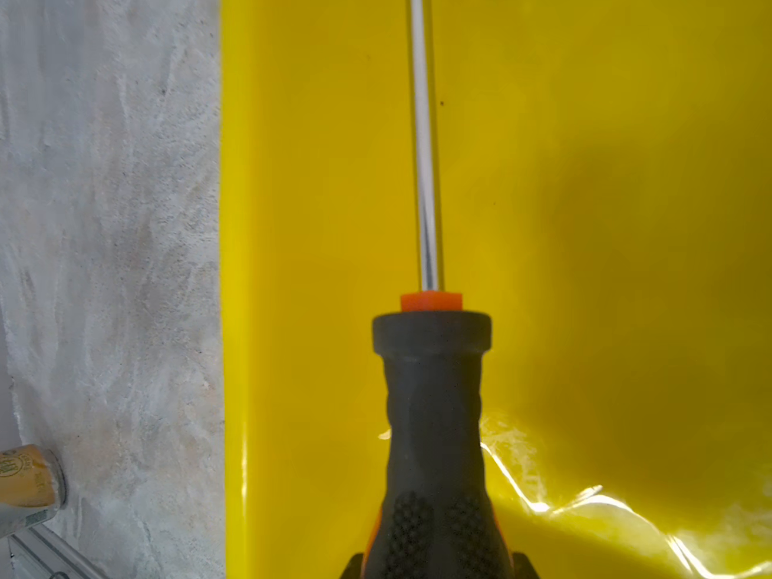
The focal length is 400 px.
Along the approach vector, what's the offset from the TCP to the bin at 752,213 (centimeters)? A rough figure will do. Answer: 4
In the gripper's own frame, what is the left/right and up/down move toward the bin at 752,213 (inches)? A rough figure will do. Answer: right: 3, up: 3
